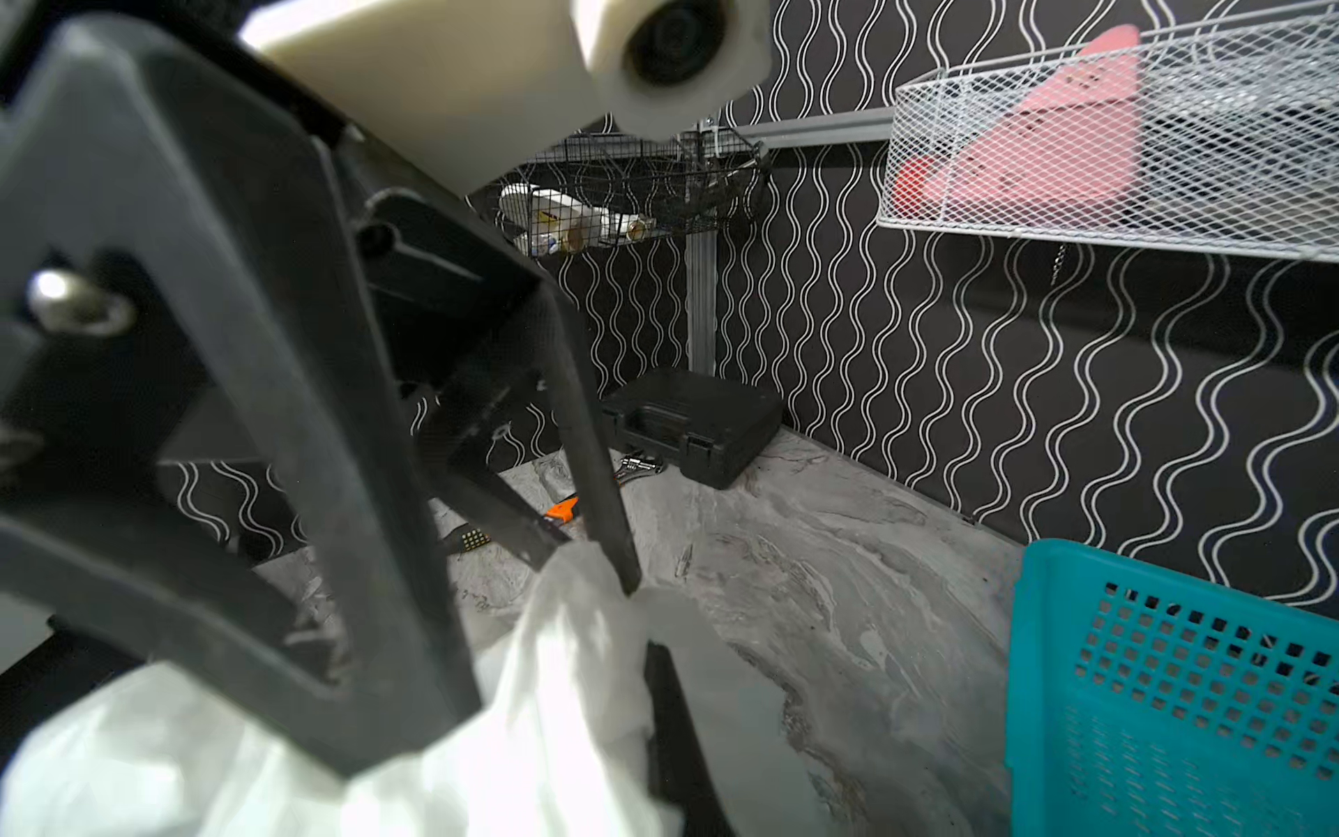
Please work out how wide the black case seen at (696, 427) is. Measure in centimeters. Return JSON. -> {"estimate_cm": 24.8}
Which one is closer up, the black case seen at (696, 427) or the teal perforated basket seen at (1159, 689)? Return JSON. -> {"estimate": "teal perforated basket"}
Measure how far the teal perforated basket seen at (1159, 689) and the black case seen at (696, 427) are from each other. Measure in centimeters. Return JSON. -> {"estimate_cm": 46.4}
